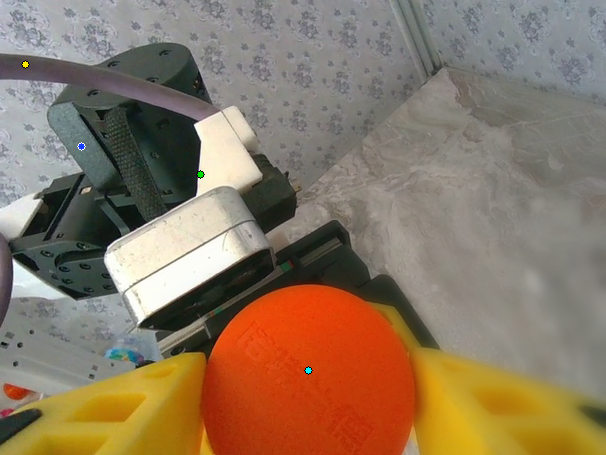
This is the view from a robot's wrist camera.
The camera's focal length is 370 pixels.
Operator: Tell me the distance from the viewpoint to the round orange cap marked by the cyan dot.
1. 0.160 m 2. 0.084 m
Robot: 2
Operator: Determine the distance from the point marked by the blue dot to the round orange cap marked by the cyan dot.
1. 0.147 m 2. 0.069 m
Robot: 1
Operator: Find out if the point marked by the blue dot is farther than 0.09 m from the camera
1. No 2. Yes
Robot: 2
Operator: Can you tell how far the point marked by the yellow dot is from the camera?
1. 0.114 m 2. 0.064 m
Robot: 1
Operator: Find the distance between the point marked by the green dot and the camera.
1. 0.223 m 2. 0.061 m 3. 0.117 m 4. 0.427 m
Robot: 3
